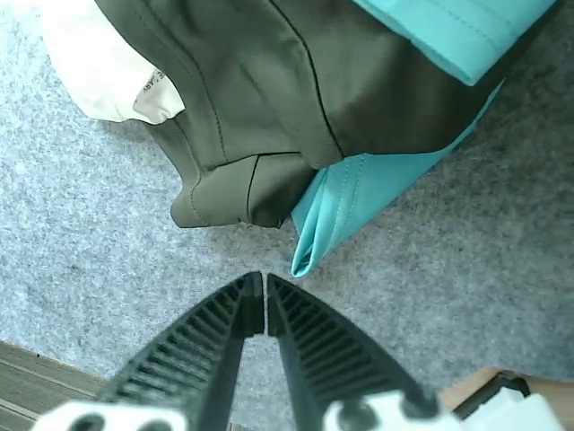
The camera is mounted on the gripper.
| the cream shirt at (x=91, y=54) distance from lens | 7.2 in |
| shallower of the dark brown shirt at (x=296, y=81) and the spot at pixel (x=452, y=37) | The spot at pixel (x=452, y=37) |
| the dark brown shirt at (x=296, y=81)–the cream shirt at (x=91, y=54) distance | 3.8 in |
| closest between the spot at pixel (x=461, y=74) and the spot at pixel (x=261, y=139) | The spot at pixel (x=461, y=74) |
